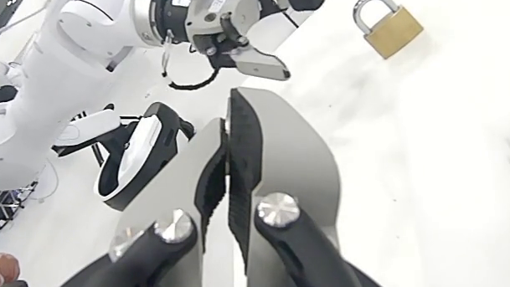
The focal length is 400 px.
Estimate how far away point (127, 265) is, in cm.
7.8
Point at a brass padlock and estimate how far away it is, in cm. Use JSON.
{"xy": [399, 27], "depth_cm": 36.5}
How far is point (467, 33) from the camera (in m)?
0.31
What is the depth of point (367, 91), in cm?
37.3
